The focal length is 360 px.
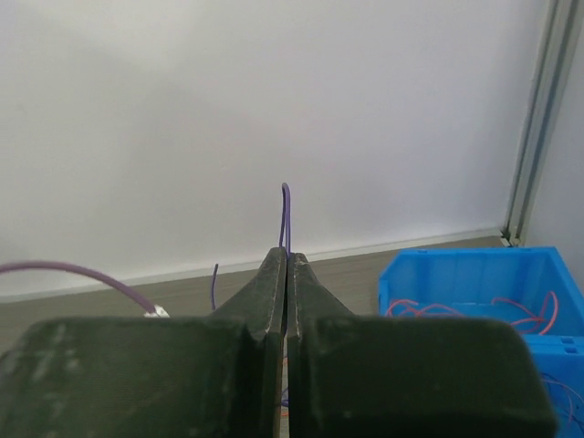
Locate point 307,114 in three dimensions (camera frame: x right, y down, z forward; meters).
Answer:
(0.023, -0.166, 0.570)

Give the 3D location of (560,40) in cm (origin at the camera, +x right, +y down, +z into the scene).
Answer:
(36.1, -24.0, 47.9)

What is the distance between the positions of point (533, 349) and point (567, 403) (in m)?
0.104

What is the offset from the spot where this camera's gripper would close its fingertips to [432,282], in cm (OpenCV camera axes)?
(21.5, 8.0, 39.6)

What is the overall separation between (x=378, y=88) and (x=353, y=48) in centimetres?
7.2

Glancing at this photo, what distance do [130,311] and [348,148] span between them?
1.700ft

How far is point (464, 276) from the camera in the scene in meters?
0.527

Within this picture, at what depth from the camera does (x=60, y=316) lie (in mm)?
725

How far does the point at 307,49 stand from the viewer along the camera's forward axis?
1.685ft

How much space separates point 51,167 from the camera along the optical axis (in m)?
0.629

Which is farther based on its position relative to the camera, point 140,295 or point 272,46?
point 140,295

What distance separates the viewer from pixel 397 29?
1.629 ft

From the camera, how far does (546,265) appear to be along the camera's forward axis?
18.81 inches

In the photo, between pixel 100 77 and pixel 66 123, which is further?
pixel 66 123

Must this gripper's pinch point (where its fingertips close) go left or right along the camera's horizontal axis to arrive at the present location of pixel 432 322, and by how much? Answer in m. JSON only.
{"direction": "right", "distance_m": 0.016}

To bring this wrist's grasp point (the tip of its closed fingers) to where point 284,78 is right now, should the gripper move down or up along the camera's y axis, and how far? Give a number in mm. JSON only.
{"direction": "up", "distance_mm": 229}

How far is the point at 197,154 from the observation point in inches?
24.12

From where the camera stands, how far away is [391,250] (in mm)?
693

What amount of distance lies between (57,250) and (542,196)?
0.939 meters

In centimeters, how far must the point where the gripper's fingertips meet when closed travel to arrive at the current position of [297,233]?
56.3

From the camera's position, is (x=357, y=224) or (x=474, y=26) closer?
(x=474, y=26)

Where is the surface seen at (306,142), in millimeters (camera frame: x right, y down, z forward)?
(21, -127, 599)

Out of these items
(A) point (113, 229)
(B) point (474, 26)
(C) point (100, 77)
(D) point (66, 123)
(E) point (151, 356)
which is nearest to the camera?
(E) point (151, 356)

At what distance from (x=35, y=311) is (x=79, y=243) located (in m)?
0.182

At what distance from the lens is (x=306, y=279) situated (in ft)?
0.358

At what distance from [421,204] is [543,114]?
235 millimetres

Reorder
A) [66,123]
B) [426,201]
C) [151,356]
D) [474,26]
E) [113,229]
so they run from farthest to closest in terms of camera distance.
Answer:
[113,229], [426,201], [66,123], [474,26], [151,356]
